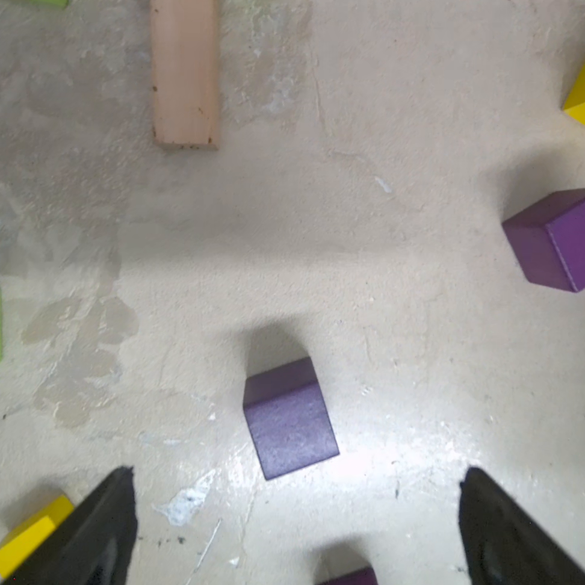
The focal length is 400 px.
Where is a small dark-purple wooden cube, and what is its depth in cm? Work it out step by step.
Location: (290, 418)
Edges: (249, 431), (325, 405)
Span in pixels = √((325 − 249)² + (431 − 405)²) = 80 px
Real span ≈ 3.0 cm
Depth = focal length × real span / span in pixels = 400 × 3.0 / 80 = 15.0 cm
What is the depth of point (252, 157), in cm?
17.4
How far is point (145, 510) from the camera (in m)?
0.182
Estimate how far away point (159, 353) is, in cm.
17.7
